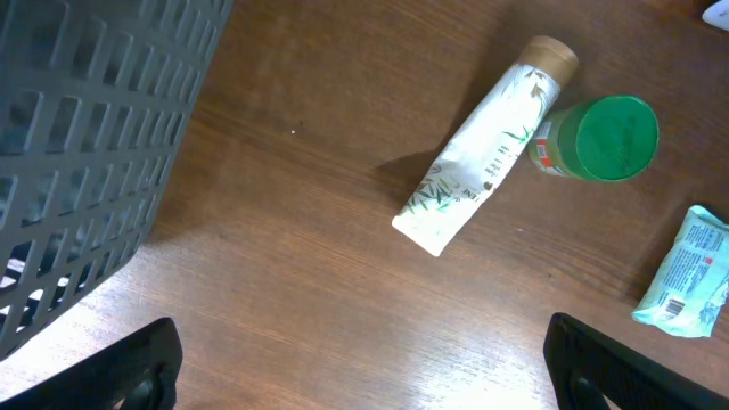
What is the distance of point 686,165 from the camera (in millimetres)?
371

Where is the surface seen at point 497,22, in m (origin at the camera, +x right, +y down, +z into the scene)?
(0.124, -0.172, 0.344)

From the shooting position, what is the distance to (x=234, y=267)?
1.219 ft

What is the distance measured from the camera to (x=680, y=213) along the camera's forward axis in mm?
378

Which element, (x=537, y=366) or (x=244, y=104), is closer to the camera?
(x=244, y=104)

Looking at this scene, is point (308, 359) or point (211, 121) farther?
point (308, 359)

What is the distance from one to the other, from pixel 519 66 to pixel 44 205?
13.45 inches

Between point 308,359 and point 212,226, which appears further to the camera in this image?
point 308,359

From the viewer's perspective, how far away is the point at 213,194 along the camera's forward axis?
0.360 m

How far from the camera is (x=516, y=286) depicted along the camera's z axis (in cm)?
38.5

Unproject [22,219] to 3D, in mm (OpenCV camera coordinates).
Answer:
(-157, 6, 168)

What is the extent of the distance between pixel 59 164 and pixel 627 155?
1.199 ft

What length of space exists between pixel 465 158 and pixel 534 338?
0.699ft

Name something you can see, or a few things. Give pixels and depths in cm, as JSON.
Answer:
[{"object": "tube", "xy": [484, 160], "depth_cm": 33.0}, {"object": "packet", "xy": [686, 273], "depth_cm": 36.8}, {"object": "grey basket", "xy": [79, 148], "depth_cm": 18.6}]

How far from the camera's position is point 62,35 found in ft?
0.474

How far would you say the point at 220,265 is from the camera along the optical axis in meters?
0.371

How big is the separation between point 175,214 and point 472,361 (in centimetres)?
34.2

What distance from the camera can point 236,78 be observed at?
13.56 inches
